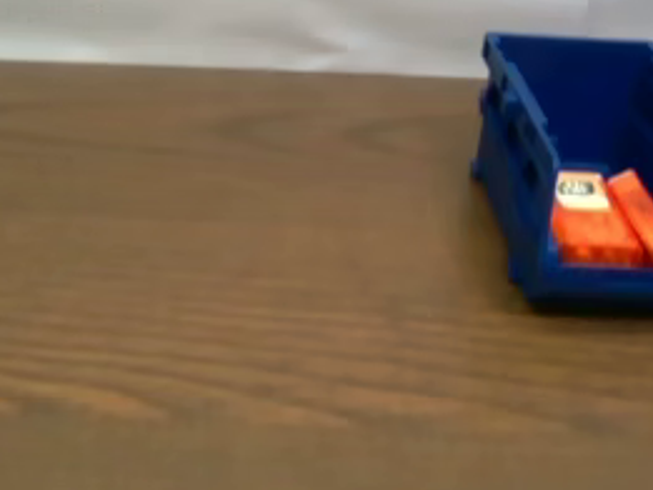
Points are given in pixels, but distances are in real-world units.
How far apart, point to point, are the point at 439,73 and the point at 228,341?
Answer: around 31.4 centimeters
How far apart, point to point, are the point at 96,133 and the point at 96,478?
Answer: around 27.0 centimeters
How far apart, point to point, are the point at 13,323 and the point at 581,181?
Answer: around 28.3 centimeters
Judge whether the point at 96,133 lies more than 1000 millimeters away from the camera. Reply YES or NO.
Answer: NO
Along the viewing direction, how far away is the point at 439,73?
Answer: around 59.4 centimeters
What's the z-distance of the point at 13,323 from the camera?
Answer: around 35.6 centimeters
